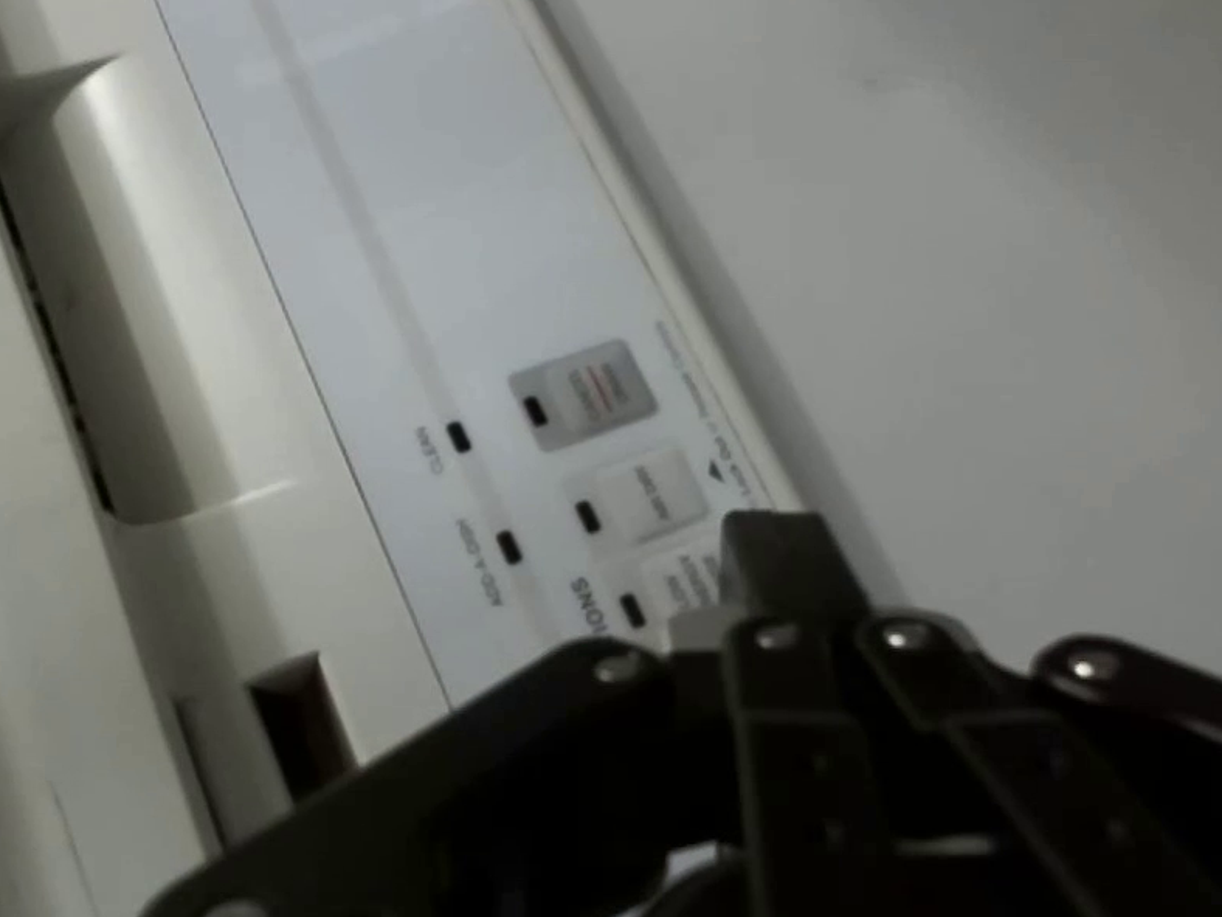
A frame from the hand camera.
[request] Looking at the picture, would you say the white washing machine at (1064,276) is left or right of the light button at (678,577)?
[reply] Right.
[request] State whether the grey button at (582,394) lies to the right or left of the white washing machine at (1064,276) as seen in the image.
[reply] Left.
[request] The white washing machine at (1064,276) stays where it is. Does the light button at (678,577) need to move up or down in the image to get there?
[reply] Up.
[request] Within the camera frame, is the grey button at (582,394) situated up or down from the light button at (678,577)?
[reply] Up.
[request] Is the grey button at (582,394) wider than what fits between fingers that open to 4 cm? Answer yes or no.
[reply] No.
